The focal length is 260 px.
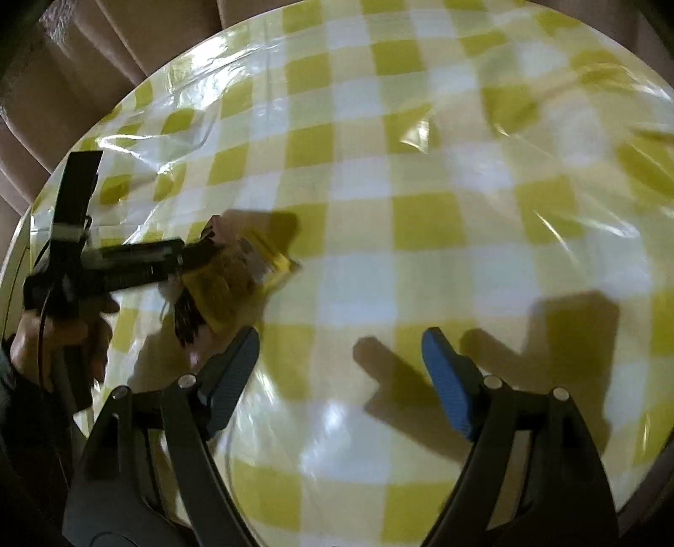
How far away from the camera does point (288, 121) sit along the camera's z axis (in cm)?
28.2

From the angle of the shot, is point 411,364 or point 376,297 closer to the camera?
point 411,364

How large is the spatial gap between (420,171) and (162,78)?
19.24 inches

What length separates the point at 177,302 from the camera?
0.197 metres

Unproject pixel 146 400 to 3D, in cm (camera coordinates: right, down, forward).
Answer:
(-6.7, 4.7, 6.0)

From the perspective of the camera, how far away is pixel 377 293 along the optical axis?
0.184 metres

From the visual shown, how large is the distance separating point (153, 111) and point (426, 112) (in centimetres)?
45.1

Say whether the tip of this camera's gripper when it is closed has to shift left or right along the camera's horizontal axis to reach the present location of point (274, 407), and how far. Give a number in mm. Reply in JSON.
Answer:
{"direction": "left", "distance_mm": 48}

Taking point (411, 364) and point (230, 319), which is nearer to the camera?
point (411, 364)

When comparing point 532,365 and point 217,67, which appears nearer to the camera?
point 532,365

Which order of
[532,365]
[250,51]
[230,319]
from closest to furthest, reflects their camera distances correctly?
[532,365], [230,319], [250,51]

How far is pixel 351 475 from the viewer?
12.7 cm

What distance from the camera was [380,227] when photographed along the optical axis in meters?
0.208

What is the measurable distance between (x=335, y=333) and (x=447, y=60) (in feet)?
1.026

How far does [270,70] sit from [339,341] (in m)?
0.351

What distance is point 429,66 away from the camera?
0.224 m

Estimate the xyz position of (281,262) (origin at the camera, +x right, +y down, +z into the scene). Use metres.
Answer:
(-0.050, 0.000, 0.213)

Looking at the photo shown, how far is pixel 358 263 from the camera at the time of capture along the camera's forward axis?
198 mm

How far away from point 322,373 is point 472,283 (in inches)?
4.83

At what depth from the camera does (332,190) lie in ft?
0.784

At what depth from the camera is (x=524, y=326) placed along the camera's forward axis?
14.4 centimetres

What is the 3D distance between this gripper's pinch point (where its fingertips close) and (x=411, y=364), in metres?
0.060

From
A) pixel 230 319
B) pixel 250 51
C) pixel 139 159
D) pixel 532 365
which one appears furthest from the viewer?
pixel 139 159

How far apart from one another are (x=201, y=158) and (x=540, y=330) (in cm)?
43.4

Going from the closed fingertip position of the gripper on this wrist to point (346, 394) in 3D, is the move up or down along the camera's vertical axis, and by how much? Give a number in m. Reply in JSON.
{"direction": "down", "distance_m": 0.051}

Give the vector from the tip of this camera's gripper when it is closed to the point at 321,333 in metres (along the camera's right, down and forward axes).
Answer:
(-0.015, 0.013, 0.051)

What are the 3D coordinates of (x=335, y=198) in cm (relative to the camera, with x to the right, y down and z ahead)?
(-0.5, -6.0, 23.4)
